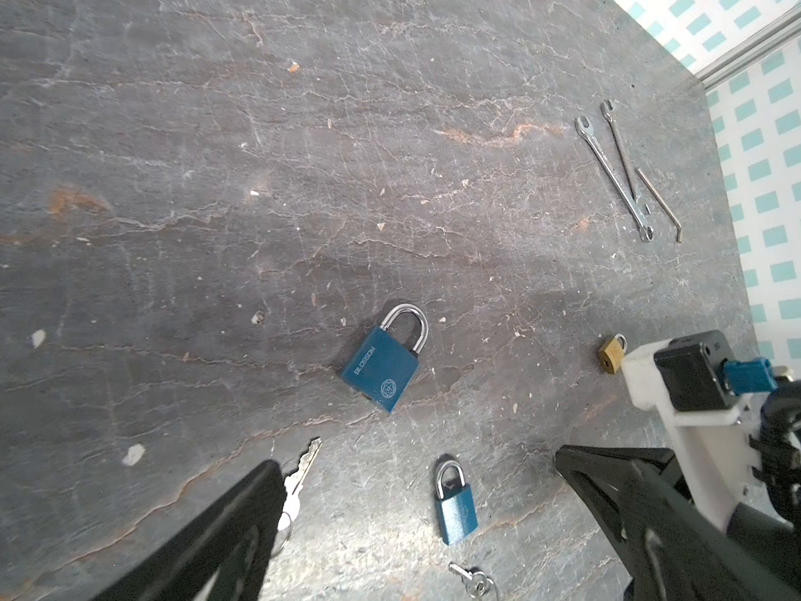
In this photo, the way the brass padlock located at (x=611, y=351) must go, left or right, to reach the small blue padlock located at (x=381, y=368) is left.
toward the small blue padlock located at (x=381, y=368), the camera-relative depth direction for the brass padlock located at (x=611, y=351): closer
